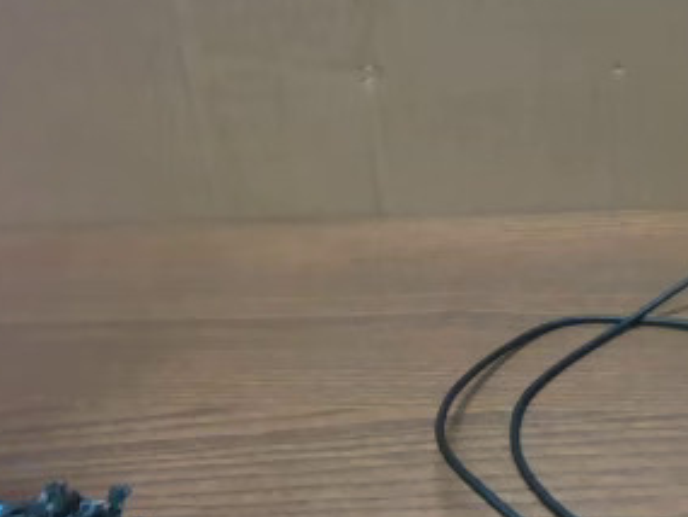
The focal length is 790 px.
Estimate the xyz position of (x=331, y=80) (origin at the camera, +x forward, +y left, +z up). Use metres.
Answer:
(0.619, 0.007, 0.138)

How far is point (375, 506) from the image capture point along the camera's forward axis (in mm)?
363

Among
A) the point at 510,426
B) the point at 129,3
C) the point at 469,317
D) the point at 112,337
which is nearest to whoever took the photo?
the point at 510,426

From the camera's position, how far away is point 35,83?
0.688 m

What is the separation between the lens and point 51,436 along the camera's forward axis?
458 millimetres

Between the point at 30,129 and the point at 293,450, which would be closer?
the point at 293,450

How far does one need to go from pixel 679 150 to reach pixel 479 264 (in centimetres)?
18.3

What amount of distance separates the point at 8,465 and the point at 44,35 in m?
0.365

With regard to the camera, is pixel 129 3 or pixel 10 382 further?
pixel 129 3

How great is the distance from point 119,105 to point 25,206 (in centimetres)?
14.1

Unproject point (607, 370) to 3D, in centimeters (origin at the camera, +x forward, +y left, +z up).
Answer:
(41.8, -14.6, -6.3)

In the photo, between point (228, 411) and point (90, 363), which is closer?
point (228, 411)

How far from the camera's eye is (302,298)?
21.80 inches

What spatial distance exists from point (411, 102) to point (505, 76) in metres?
0.077

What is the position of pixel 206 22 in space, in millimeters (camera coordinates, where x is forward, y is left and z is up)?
(626, 101, 180)

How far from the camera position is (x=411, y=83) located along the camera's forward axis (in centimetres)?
60.3

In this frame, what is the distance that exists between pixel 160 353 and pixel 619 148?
1.178 ft

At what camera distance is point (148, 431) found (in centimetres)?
44.6

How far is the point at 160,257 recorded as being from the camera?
65.1 cm

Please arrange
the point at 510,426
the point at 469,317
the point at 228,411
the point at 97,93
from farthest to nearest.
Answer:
the point at 97,93, the point at 469,317, the point at 228,411, the point at 510,426

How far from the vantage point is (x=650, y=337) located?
43.9 cm

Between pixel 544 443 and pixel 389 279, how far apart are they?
20.9cm

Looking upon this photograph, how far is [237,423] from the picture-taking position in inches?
17.22
